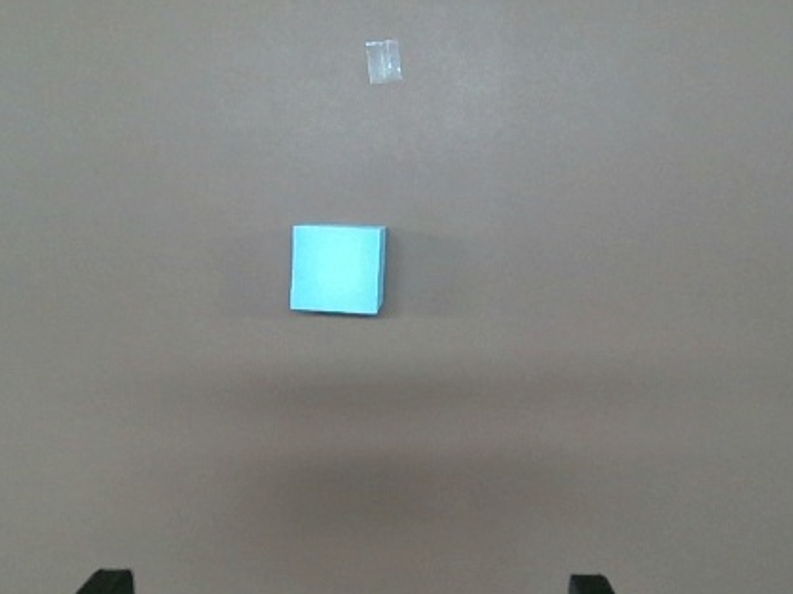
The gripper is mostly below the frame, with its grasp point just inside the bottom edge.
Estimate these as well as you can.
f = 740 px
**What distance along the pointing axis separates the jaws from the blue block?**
36.3 cm

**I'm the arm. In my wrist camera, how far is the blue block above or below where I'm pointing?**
up by 6.7 cm

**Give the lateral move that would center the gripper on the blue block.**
left by 3.4 cm

